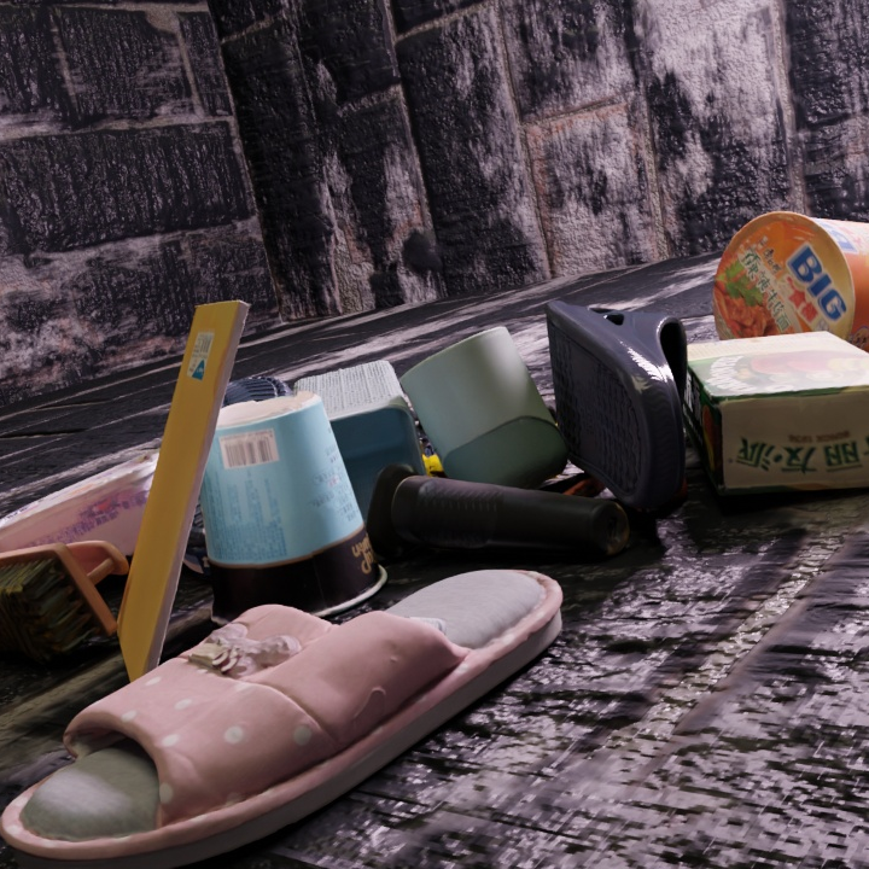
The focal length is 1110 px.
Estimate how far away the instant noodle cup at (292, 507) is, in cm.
66.3
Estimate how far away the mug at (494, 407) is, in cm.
76.7
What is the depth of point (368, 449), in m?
0.776
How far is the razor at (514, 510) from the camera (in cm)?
66.7
